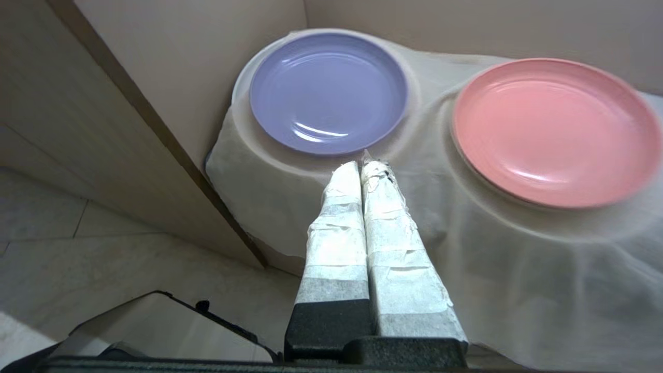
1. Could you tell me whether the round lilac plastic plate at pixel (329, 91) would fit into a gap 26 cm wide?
yep
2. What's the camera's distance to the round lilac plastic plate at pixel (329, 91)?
roughly 44.0 cm
